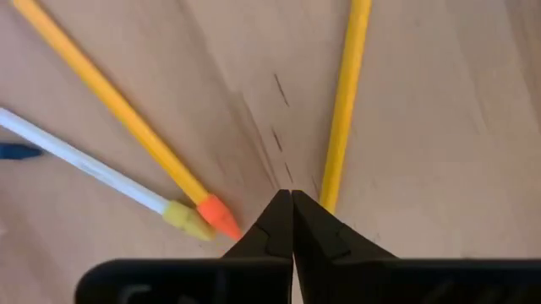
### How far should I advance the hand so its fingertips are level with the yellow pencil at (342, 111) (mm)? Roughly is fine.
17 millimetres

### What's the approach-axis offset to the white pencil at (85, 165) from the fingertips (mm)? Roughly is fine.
19 millimetres

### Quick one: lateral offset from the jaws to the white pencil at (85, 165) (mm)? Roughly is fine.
left by 95 millimetres

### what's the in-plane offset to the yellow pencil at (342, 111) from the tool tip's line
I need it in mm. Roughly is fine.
right by 20 millimetres, then up by 32 millimetres

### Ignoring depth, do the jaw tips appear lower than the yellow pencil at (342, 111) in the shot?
yes

